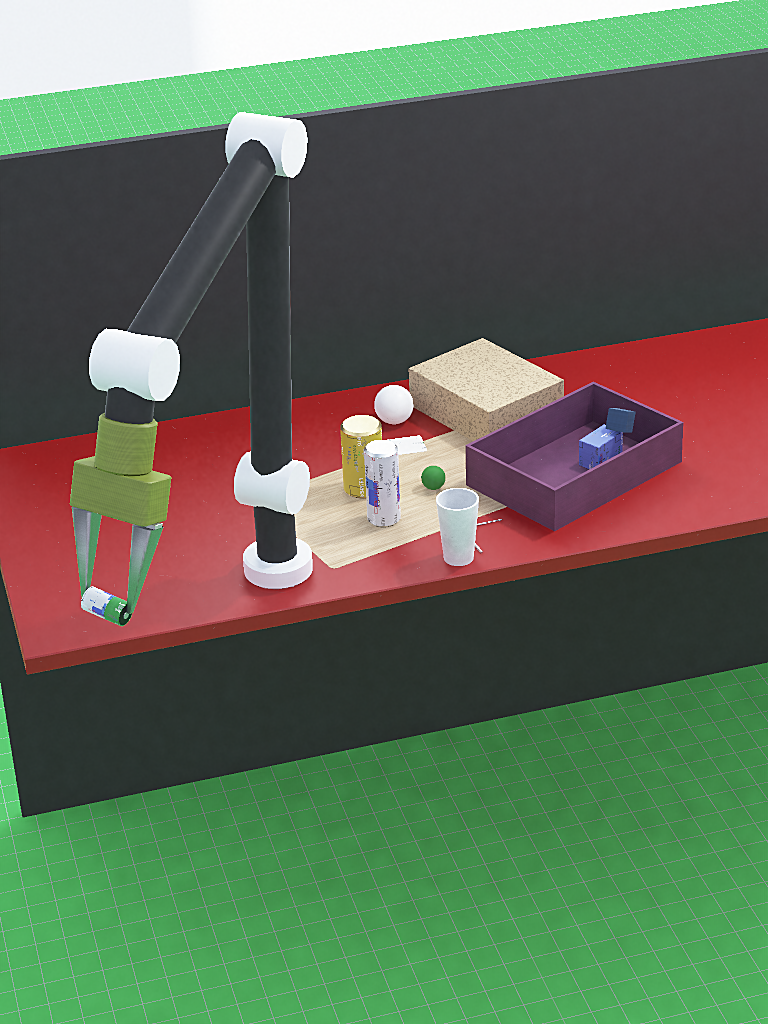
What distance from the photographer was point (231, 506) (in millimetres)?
3454

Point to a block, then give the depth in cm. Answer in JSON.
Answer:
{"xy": [620, 420], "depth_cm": 348.8}

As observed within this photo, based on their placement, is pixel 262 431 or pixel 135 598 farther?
pixel 262 431

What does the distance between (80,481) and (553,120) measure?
4.562ft

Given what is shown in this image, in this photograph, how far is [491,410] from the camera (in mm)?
3540

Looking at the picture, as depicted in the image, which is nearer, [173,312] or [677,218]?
[173,312]

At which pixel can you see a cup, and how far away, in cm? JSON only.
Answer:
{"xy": [458, 524], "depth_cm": 323.2}

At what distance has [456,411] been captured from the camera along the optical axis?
3.609 meters

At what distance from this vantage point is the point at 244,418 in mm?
3700

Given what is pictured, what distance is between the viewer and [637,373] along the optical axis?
3787mm

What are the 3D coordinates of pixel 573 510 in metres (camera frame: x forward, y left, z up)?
(3.366, -0.298, 0.002)

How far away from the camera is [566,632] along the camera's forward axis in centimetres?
436.7

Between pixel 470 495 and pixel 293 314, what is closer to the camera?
pixel 470 495

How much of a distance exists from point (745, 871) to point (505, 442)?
3.444 ft

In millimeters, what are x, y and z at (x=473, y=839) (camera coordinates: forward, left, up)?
(4111, -172, -629)

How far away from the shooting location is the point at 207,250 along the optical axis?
281.3cm

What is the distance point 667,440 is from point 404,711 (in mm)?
1107

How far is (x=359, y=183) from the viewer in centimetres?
373.1

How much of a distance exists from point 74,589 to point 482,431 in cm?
75.0
